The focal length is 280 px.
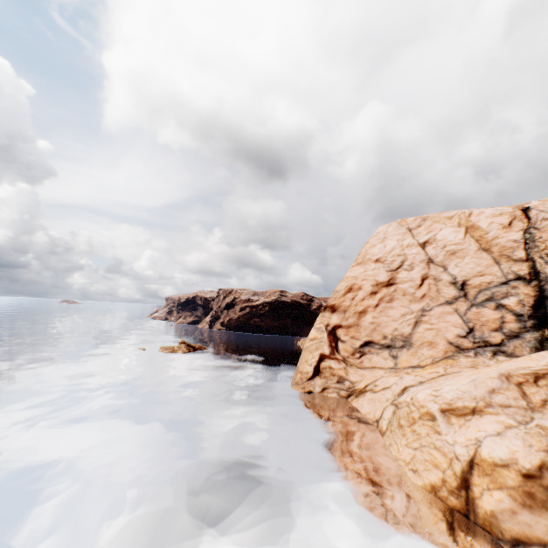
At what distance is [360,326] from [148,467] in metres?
33.7

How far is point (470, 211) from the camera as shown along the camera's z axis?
135 ft

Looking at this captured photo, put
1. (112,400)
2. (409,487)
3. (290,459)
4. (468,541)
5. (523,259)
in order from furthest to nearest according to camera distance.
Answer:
(523,259), (112,400), (290,459), (409,487), (468,541)

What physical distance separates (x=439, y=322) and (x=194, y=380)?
1302 inches

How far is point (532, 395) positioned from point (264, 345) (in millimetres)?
56910

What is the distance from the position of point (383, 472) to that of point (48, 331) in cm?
8373

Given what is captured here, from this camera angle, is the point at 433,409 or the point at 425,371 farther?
the point at 425,371

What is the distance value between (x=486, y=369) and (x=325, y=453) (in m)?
13.9

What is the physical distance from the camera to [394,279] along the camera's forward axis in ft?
147

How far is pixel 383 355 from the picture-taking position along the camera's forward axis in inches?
1565

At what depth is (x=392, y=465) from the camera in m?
19.2

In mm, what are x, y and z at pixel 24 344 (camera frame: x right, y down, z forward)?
(-47033, 13470, 52779)

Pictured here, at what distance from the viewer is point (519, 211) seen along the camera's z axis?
120 feet

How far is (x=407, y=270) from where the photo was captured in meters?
44.5

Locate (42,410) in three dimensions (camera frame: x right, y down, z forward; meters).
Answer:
(-20.30, 12.00, 24.52)

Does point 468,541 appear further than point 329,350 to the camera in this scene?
No

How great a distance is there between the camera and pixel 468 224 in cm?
4109

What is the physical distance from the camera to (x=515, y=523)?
1318 cm

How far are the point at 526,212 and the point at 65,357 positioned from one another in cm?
6976

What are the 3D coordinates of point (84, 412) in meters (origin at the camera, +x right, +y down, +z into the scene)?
(-16.62, 12.23, 24.52)

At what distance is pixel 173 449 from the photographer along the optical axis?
19476 millimetres

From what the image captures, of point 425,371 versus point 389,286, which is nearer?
point 425,371

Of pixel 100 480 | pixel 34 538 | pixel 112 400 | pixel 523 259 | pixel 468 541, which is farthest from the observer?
pixel 523 259
